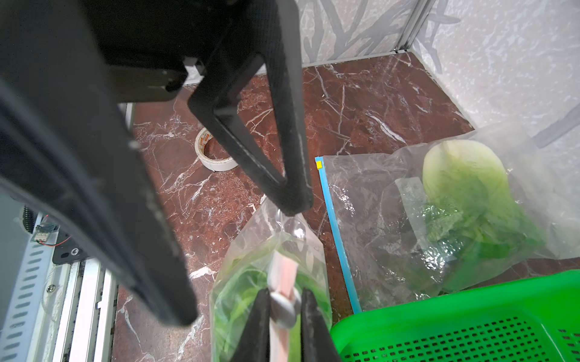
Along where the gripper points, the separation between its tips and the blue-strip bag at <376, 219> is 8.7 inches.
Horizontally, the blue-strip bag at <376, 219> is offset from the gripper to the right.
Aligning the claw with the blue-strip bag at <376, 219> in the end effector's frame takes 6.1 inches right and 4.7 inches down.
